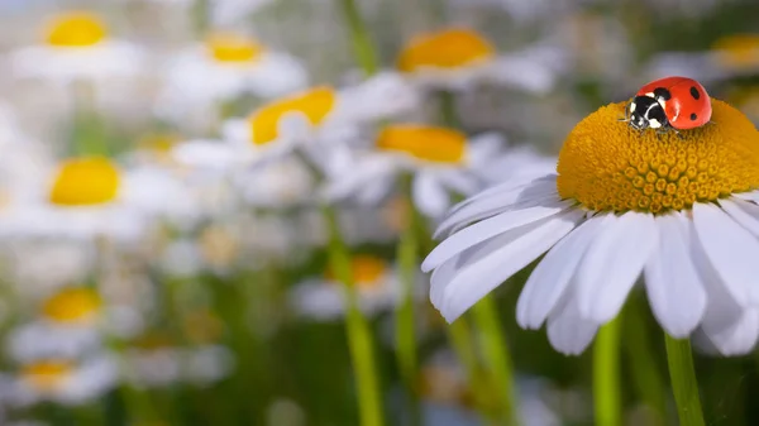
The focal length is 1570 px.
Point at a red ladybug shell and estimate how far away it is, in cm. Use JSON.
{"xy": [681, 101], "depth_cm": 13.2}
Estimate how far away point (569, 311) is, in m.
0.123
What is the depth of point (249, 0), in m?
0.238
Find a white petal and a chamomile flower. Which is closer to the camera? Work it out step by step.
White petal: pixel (504, 263), depth ≈ 12.7 cm
Chamomile flower: pixel (301, 123), depth ≈ 19.7 cm
Compare the depths: 12.7 < 19.7
Closer: white petal
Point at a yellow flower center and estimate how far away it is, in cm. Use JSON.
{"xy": [445, 51], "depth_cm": 24.0}
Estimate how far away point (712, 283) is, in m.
0.119
